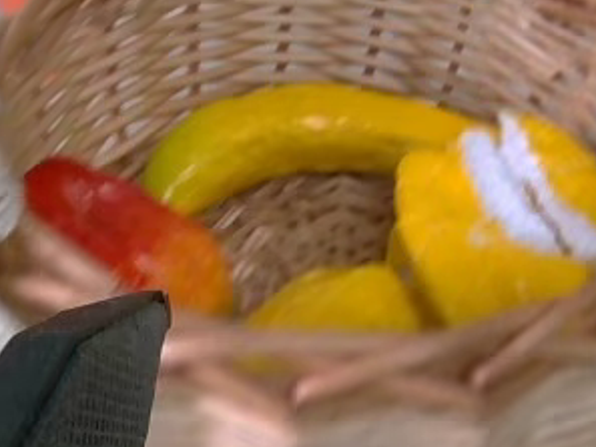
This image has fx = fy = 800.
I need to know which is nearer the camera, the surface at (334, 109) or the bumpy yellow lemon near (340, 301).
The bumpy yellow lemon near (340, 301) is closest.
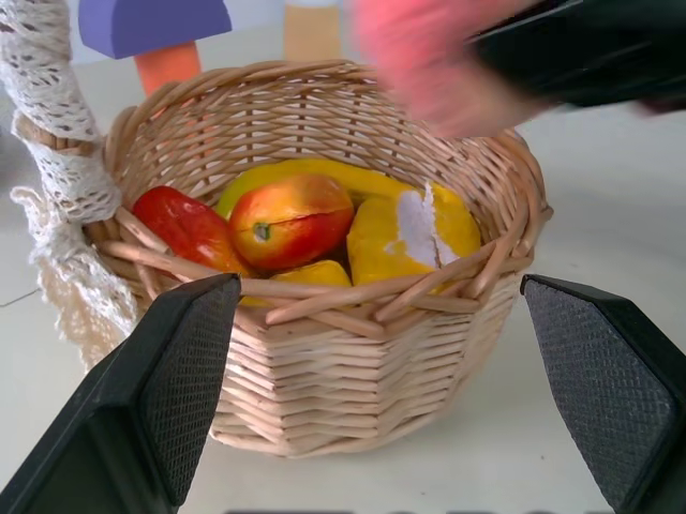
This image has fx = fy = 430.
I need to know which is nearer the camera, the wicker basket near (354, 365) or the mango near (292, 222).
The wicker basket is closest.
